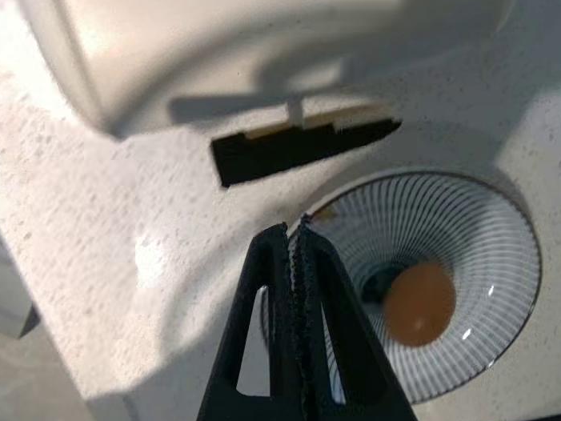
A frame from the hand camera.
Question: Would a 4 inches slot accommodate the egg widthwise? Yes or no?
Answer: yes

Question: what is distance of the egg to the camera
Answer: ~12.6 inches

